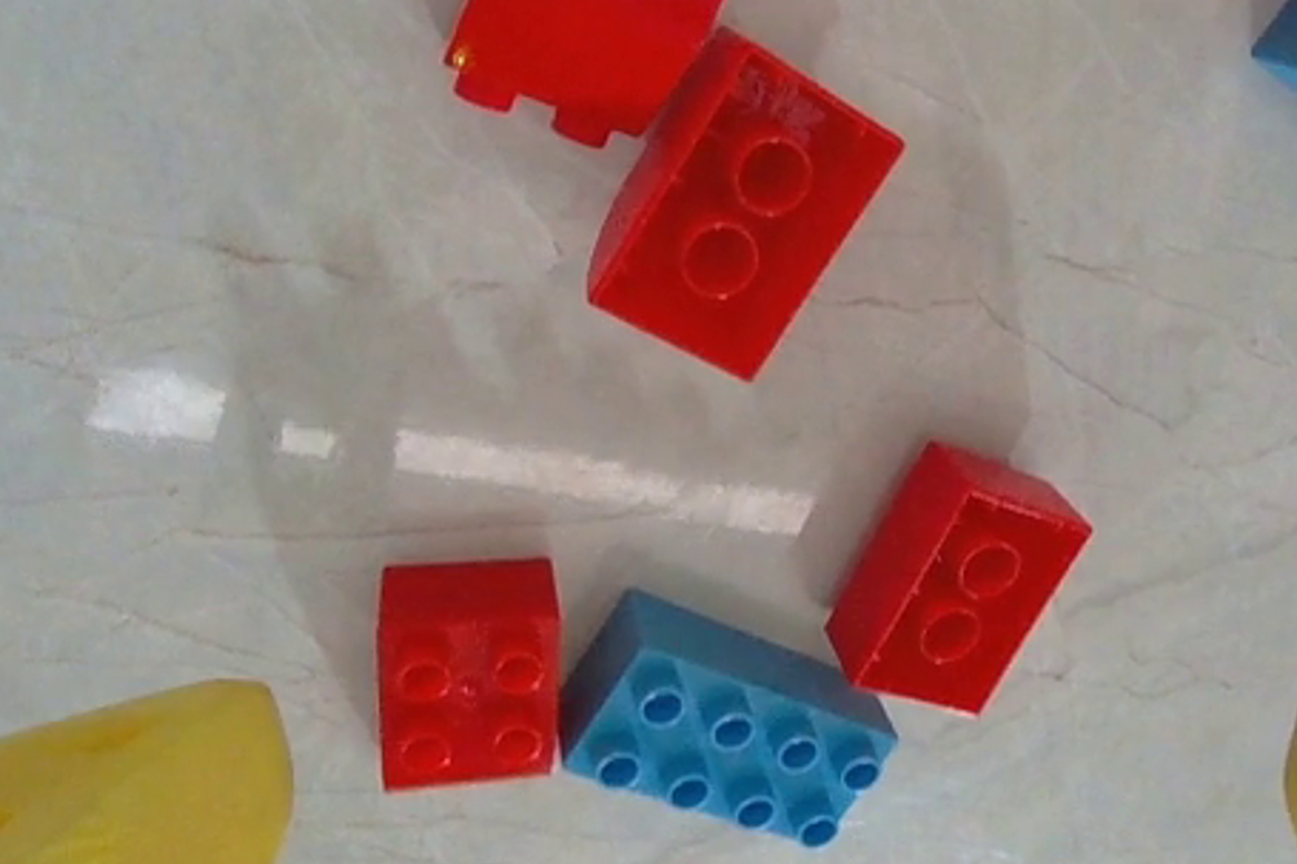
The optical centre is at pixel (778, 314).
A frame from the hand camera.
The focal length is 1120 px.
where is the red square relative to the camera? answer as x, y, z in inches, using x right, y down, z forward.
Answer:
-2.2, 2.5, 7.8
